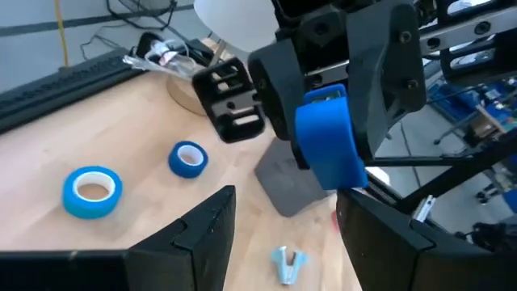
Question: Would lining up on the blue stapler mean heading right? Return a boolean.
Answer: True

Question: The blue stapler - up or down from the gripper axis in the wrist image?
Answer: Up.

